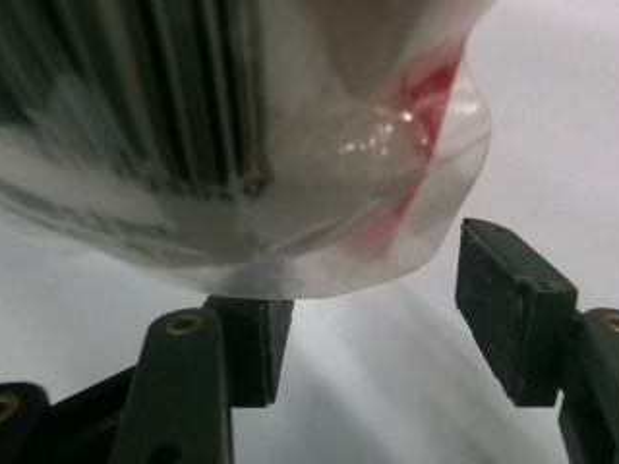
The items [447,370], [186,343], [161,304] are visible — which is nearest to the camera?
[186,343]

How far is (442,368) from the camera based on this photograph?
0.113m

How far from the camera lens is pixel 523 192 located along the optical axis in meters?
0.145

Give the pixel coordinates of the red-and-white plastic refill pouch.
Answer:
[225,145]

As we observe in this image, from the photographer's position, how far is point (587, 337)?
61mm

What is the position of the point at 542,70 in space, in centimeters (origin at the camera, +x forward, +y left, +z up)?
(18.6, -10.8, 7.5)

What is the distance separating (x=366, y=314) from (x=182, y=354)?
0.244ft

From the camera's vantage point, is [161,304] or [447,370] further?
[161,304]

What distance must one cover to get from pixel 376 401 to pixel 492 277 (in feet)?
0.169

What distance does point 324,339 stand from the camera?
0.126 meters

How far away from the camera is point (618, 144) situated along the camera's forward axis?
0.150 metres

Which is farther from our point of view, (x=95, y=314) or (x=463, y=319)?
(x=95, y=314)

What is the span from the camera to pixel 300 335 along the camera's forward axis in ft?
0.422

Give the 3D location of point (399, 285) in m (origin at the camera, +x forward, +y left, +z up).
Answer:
(0.127, -0.028, -0.016)

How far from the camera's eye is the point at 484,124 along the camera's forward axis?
0.168m

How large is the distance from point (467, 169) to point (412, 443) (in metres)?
0.099

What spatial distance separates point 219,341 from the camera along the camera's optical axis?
0.218 ft

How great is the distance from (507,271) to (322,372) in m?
0.065
